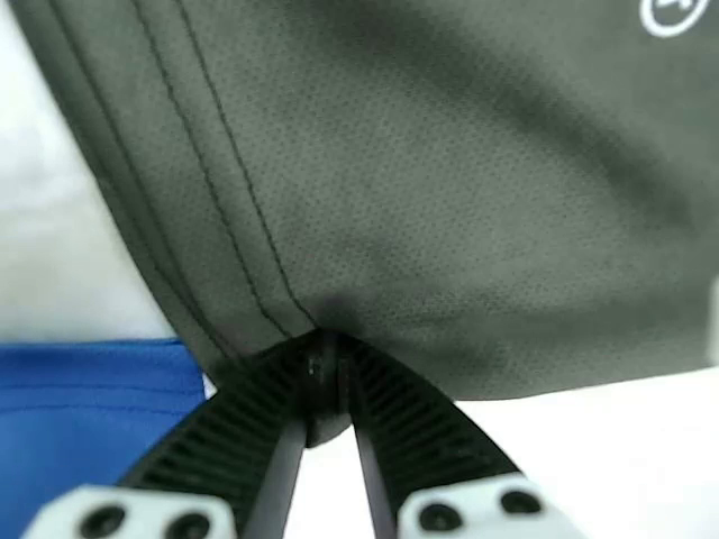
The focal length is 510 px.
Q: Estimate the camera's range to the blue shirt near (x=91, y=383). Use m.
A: 0.12
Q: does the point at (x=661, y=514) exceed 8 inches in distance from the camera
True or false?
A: False
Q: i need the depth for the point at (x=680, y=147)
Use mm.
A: 100
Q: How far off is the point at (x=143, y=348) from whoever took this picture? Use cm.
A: 12
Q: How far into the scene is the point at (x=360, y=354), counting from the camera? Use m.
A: 0.11
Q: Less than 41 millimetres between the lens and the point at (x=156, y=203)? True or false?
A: False
